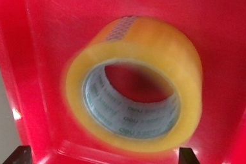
Centering the tool tip on the tray at pixel <45, 3> calls for a sideways translation of 6 cm left.
To line the gripper up with the tape at pixel <155, 39> in its own frame, it must move 7 cm up.
In the photo, the tape at pixel <155, 39> is found to the right of the gripper.
In the wrist camera image, the vertical offset of the tray at pixel <45, 3> from the gripper's pointing line is 11 cm up.
Projected onto the approach axis, the distance from the fingertips to the tray at pixel <45, 3> comes to 8 cm.
The distance between the lens and the tape at pixel <155, 39> is 18 cm.
